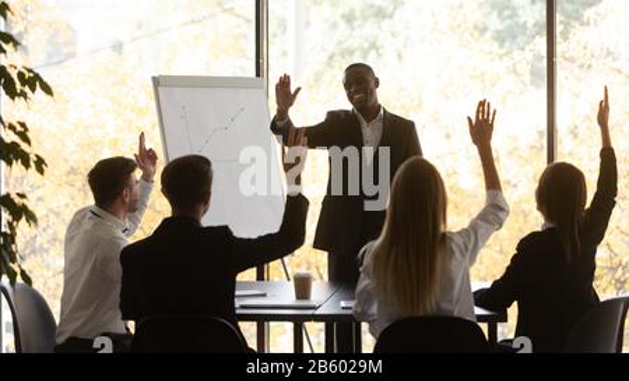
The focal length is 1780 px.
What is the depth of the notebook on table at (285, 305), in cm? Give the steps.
Endpoints: (238, 304), (322, 304)
Physical size ≈ 27.6 cm
Size in pixels = 322 − 238 = 84 px
Depth = focal length × physical size / size in pixels = 1780 × 27.6 / 84 = 584.9 cm
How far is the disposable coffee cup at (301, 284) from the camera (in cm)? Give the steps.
Endpoints: (302, 272), (302, 300)
Physical size ≈ 9.6 cm
Size in pixels = 300 − 272 = 28 px
Depth = focal length × physical size / size in pixels = 1780 × 9.6 / 28 = 610.3 cm
